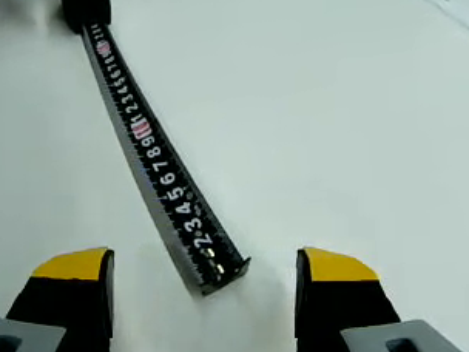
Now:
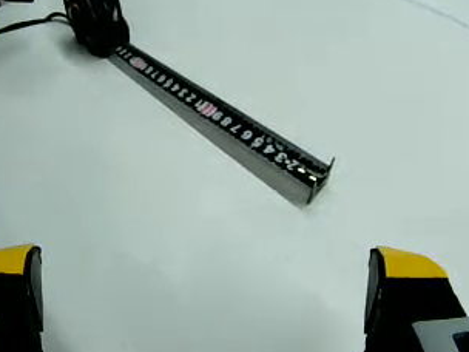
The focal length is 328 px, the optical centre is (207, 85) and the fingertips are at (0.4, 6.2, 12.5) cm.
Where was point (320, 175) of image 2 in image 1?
[230, 268]
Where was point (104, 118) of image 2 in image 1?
[44, 106]
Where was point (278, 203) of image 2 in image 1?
[172, 276]
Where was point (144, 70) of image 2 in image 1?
[104, 58]
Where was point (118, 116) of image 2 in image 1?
[56, 108]
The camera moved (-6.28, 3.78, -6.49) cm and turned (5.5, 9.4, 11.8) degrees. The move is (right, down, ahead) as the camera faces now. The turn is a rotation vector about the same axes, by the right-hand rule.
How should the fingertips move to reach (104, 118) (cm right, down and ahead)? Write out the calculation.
Same point in image 1: (44, 106)
Lens distortion: too large to triangulate
Estimated depth ≈ 26.3 cm
Right of the camera ≈ -8.7 cm
Down from the camera ≈ 2.7 cm
From the fingertips = (right, down, depth) - fingertips = (-8.7, 2.7, 26.3) - (0.4, 6.2, 12.5) = (-9.1, -3.5, 13.8) cm
Would closing now pinch that exact spot? no
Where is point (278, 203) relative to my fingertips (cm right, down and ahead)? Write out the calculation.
Same point in image 1: (172, 276)
Lens distortion: too large to triangulate
Estimated depth ≈ 18.0 cm
Right of the camera ≈ 4.1 cm
Down from the camera ≈ 6.8 cm
From the fingertips = (right, down, depth) - fingertips = (4.1, 6.8, 18.0) - (0.4, 6.2, 12.5) = (3.7, 0.6, 5.5) cm
Would closing now pinch that exact spot? no
